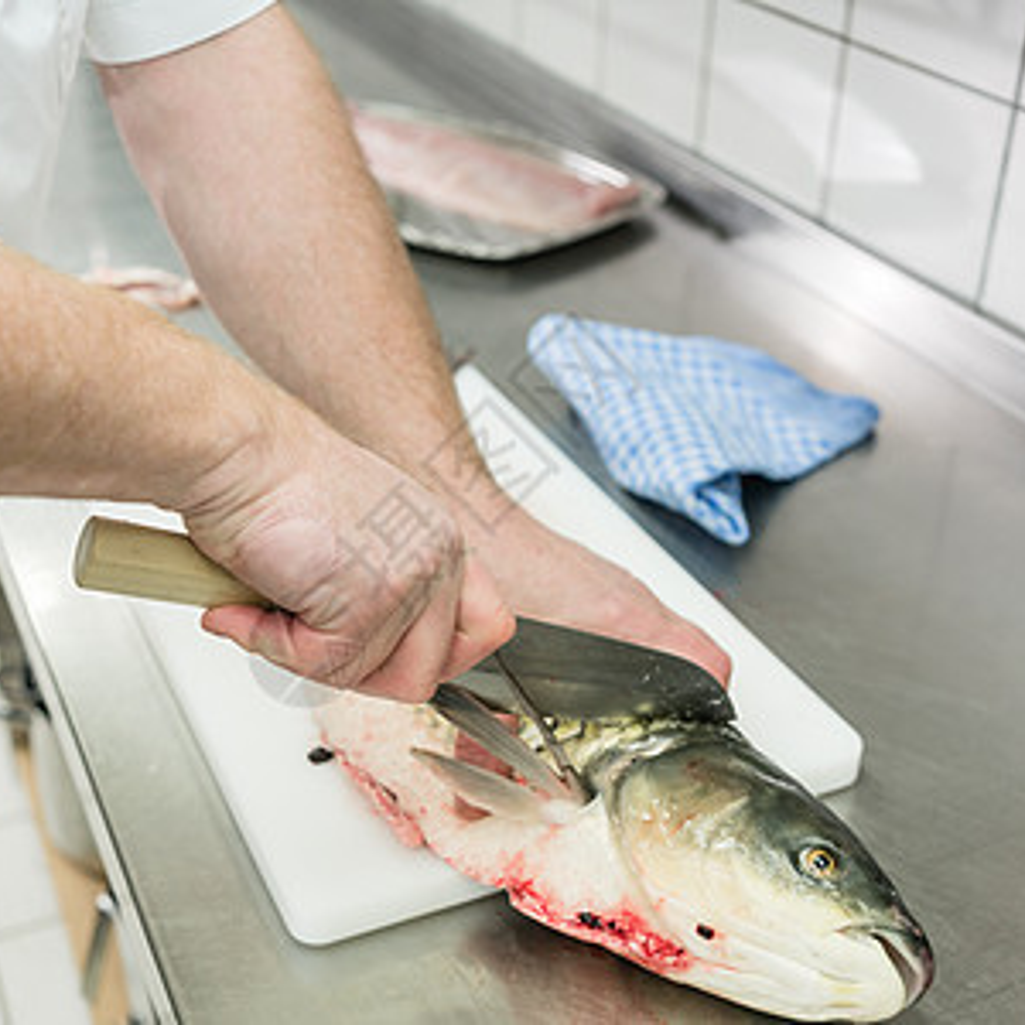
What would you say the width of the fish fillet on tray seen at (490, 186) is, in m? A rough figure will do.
0.1 metres

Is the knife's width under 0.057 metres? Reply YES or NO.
YES

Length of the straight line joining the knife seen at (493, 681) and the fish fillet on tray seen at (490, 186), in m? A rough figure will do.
0.7 metres

